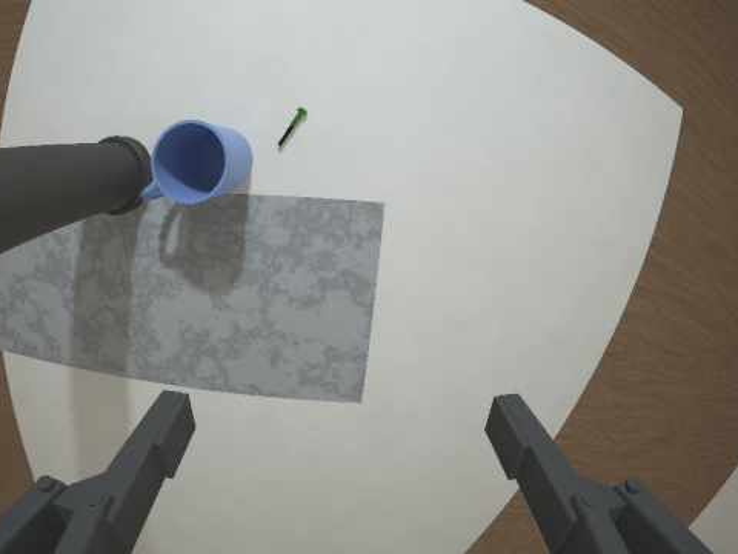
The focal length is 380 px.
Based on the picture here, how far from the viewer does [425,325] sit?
44.4 cm

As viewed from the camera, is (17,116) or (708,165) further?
(708,165)

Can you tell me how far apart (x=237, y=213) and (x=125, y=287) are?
0.577ft

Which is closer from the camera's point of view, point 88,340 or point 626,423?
point 88,340

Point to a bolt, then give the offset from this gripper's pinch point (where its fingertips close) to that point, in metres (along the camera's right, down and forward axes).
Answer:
[292, 123], offset (-0.067, -0.197, 0.244)

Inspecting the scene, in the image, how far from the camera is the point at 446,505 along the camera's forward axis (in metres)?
0.56

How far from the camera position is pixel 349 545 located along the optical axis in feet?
1.89

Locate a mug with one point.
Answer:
(197, 162)

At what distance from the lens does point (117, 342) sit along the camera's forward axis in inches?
16.37

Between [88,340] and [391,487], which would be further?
[391,487]

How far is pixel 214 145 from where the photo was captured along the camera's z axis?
0.35 metres

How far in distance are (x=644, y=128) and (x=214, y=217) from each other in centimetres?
55.8

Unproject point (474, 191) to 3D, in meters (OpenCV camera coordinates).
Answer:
(0.117, -0.093, 0.400)

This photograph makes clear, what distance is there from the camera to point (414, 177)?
1.281 feet

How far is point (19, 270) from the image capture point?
14.54 inches

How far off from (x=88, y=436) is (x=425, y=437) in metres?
0.54

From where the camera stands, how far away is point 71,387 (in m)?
0.43

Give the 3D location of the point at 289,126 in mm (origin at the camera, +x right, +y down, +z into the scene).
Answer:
(-78, -152, 357)

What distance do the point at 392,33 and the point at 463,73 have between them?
0.09 metres
